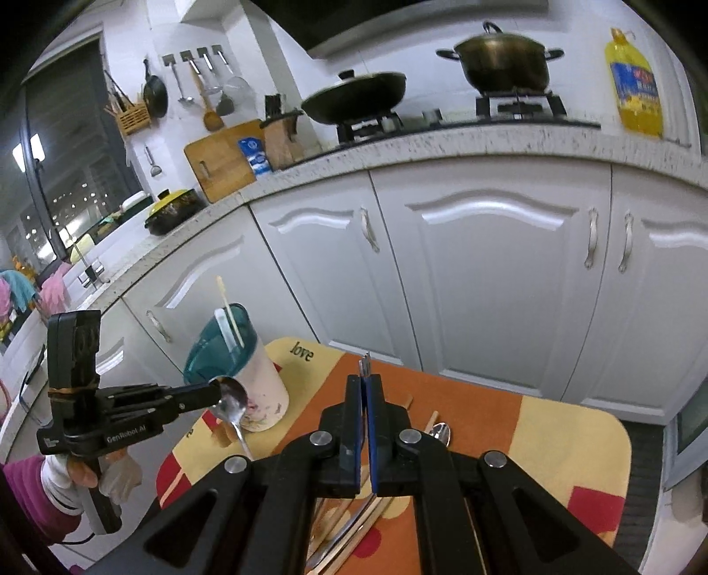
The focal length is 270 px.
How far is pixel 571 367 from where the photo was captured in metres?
0.491

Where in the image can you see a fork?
(366, 363)

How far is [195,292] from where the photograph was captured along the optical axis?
67.6cm

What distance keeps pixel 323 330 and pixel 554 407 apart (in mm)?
879

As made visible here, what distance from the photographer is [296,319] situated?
1.006 meters

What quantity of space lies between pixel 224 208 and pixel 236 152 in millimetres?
454

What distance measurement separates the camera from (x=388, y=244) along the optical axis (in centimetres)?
58.8

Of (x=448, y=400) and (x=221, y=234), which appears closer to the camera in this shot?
(x=448, y=400)

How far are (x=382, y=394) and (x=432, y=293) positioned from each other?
539 millimetres

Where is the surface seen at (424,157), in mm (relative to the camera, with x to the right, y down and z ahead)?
(111, -257, 386)

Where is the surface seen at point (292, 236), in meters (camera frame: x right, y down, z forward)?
(-0.184, -0.223, 0.753)

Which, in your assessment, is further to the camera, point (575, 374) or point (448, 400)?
point (575, 374)

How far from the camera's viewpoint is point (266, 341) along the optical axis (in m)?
0.909

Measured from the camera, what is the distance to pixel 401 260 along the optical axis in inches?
23.58

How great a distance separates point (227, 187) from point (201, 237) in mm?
405

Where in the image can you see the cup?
(241, 376)

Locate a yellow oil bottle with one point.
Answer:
[637,84]

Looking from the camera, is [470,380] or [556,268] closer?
[556,268]

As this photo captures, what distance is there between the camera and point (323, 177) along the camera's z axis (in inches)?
20.65

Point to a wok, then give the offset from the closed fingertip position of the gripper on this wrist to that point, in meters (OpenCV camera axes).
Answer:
(354, 95), offset (-0.007, -0.601, 0.408)

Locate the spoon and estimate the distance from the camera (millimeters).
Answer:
(232, 400), 217 millimeters

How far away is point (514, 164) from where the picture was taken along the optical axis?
324 mm

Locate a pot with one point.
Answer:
(505, 61)
